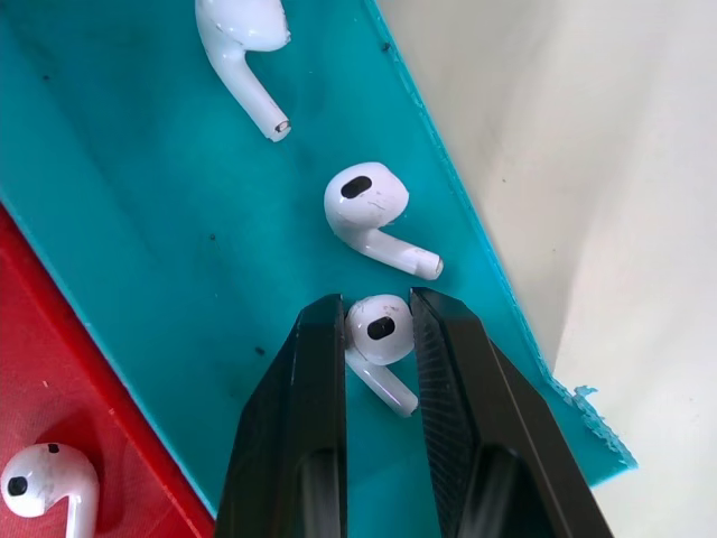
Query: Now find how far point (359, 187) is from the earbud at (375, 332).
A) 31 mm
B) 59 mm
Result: A)
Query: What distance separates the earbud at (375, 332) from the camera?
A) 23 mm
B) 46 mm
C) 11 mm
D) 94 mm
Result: D)
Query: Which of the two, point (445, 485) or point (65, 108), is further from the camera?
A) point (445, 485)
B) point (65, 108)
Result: B)
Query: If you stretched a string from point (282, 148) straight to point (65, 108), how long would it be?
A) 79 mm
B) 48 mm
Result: B)
